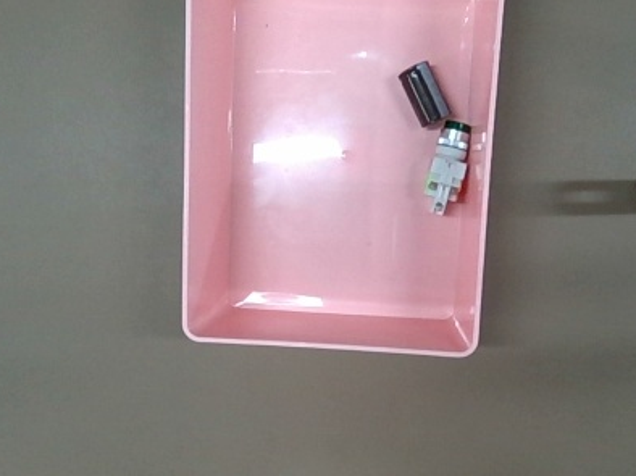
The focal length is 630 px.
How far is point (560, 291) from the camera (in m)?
0.597
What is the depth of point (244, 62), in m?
0.576
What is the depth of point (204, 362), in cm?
61.0
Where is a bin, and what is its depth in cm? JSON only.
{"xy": [212, 139], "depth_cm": 54.3}
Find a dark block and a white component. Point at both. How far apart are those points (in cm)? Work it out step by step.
Dark block: pixel (420, 96), depth ≈ 54.9 cm
White component: pixel (443, 176), depth ≈ 56.0 cm
Difference across the image ≈ 7.2 cm
Depth difference = 56.0 − 54.9 = 1.1 cm
Distance = √(difference across the image² + depth difference²) = √(7.2² + 1.1²) = 7.3 cm
